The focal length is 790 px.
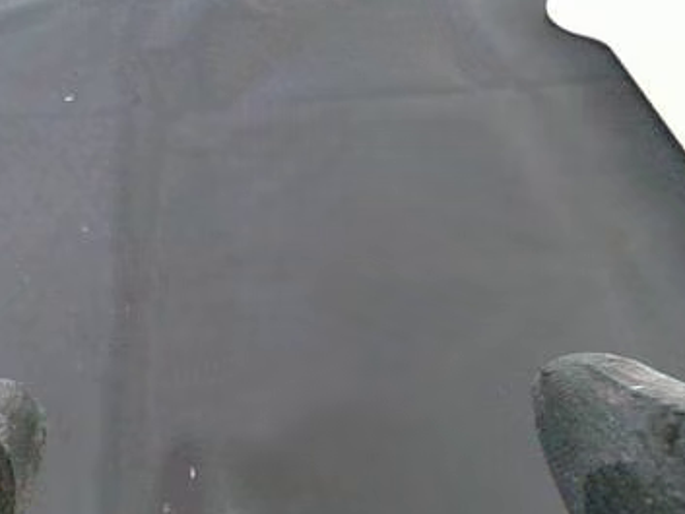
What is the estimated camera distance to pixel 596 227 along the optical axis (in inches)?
13.99

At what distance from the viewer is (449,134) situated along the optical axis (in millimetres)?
403

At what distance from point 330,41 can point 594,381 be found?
396mm

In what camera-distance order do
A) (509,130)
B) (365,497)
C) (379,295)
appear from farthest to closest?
(509,130) > (379,295) > (365,497)

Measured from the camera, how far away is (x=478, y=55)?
45.2cm

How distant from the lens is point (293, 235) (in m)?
0.351

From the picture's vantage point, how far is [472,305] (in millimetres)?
324

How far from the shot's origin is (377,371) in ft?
0.983

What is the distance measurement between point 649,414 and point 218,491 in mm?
205

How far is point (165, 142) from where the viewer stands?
0.397m

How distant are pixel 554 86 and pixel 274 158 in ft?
0.494

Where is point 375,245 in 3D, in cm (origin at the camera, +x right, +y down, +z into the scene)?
(1.3, -0.5, 34.8)

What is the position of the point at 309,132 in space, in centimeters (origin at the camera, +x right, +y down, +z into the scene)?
(-1.7, -6.2, 40.3)

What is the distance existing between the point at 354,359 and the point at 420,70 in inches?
7.84

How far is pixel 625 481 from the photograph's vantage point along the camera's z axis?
0.081 metres

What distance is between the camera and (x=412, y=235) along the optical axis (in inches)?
13.88

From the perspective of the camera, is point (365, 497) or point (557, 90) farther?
point (557, 90)

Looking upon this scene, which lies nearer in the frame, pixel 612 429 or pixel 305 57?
pixel 612 429

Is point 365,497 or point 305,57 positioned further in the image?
point 305,57

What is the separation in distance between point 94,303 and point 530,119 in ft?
0.758

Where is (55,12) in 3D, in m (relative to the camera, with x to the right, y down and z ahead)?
(-0.181, -0.154, 0.490)

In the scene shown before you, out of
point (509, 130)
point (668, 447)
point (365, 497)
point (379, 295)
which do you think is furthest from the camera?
point (509, 130)

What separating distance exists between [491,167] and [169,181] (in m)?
0.152
